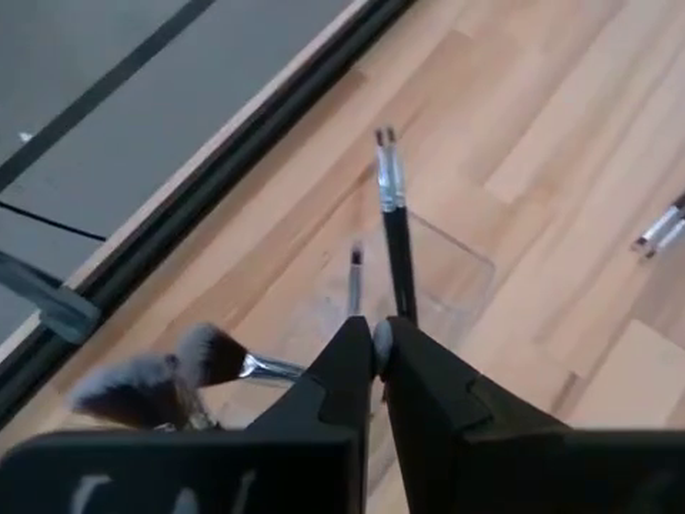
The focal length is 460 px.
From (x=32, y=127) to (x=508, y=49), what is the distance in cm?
150.7

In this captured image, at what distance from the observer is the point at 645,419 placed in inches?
10.18

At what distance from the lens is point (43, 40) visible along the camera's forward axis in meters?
1.504

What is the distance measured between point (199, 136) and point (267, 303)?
3.920ft

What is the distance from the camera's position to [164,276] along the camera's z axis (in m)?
0.296

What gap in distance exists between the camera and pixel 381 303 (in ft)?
0.938

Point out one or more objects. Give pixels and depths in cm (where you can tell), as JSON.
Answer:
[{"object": "black-handled makeup brush", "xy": [393, 234]}, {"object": "holder", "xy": [454, 271], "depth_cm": 29.2}]

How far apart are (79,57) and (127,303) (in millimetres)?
1536

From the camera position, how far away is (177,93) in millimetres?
1413

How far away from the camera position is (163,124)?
137.4 centimetres

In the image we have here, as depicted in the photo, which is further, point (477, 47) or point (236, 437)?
point (477, 47)

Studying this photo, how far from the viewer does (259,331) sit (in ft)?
0.926

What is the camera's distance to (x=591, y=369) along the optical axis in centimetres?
26.9

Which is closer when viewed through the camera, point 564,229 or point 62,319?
point 62,319

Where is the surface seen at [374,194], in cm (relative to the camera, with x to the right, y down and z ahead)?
(2.1, -4.2, 31.2)

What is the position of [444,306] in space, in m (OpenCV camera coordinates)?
(0.062, 0.030, 0.285)

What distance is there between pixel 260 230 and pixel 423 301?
115mm

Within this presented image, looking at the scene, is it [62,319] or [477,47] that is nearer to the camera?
[62,319]
